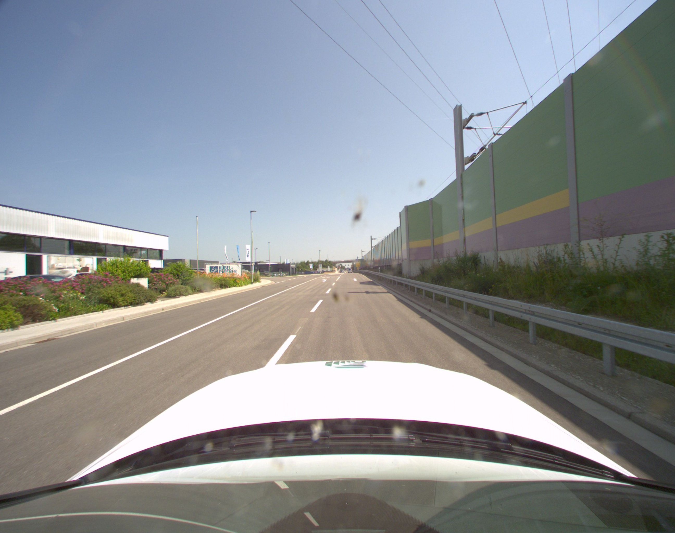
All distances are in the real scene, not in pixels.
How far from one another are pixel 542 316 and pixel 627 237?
361cm

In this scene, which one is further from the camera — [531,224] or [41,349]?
[531,224]

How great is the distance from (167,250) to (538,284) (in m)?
44.7

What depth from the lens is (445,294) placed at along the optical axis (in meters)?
8.63

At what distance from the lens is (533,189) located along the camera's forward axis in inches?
335

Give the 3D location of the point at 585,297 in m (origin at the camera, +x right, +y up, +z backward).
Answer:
(5.32, -0.70, -5.53)

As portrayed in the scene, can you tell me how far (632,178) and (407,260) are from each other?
15.9m

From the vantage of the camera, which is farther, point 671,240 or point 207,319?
point 207,319

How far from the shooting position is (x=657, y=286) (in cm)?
447

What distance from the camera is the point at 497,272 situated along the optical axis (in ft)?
30.1

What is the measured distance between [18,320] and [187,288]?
27.1ft

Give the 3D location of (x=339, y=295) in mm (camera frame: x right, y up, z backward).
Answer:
(-151, -1610, -13398)

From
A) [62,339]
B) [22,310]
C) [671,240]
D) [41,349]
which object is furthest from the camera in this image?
[22,310]

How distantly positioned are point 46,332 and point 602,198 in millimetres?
15291

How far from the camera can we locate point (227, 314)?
906cm

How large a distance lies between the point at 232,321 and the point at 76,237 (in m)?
29.6

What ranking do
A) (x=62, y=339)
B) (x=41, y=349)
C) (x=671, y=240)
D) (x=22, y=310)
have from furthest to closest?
(x=22, y=310) → (x=62, y=339) → (x=41, y=349) → (x=671, y=240)

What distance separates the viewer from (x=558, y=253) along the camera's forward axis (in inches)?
298

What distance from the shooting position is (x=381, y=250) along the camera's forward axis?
48.1 m

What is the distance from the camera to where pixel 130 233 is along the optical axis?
3178 cm

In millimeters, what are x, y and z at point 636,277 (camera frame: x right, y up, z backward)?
(5602, -243, -4817)

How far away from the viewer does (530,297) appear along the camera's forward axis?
7.36 m
